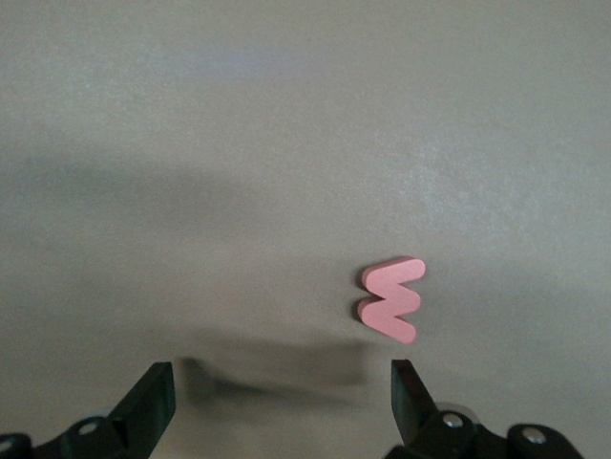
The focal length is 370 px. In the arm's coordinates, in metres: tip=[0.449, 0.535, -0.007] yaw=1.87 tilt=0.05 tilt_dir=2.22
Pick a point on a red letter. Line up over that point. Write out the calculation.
Red letter: pixel (390, 301)
Where the gripper would land: (283, 365)
Gap right in the image ≈ 0.046 m
Gap up in the image ≈ 0.030 m
Image right, in the arm's axes = (cos(yaw), sin(yaw)) = (cos(1.87), sin(1.87)) = (-0.295, 0.956)
Image up, in the arm's axes = (-sin(yaw), cos(yaw)) = (-0.956, -0.295)
Move = gap right × image right + gap up × image up = 0.046 × (-0.295, 0.956) + 0.030 × (-0.956, -0.295) = (-0.042, 0.035) m
Target = tip + move = (0.449, 0.535) + (-0.042, 0.035) = (0.407, 0.570) m
Distance to move = √((-0.042)² + 0.035²) = 0.055 m
Lined up already (within 0.02 m)? 0.055 ≥ 0.02, so no
